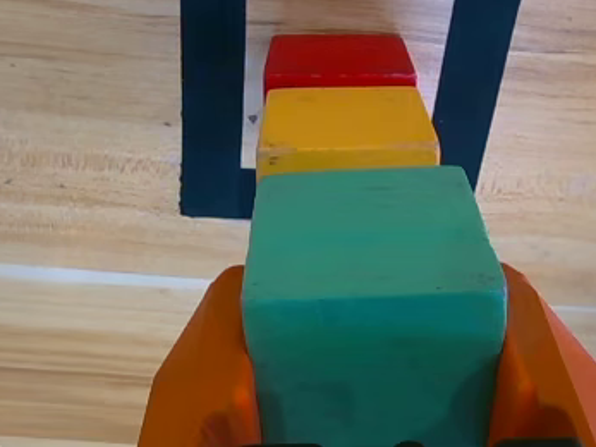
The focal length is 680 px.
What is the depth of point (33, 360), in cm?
27.4
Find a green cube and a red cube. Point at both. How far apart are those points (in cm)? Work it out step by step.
Green cube: pixel (368, 298), depth ≈ 10.5 cm
Red cube: pixel (340, 61), depth ≈ 18.5 cm
Offset in the image plane ≈ 5.9 cm
Depth offset = 18.5 - 10.5 = 8.0 cm
Distance = √(offset in the image plane² + depth offset²) = √(5.9² + 8.0²) = 9.9 cm
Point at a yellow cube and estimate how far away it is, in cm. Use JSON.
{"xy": [346, 129], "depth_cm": 15.0}
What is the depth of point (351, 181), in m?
0.130
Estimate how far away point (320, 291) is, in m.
0.106
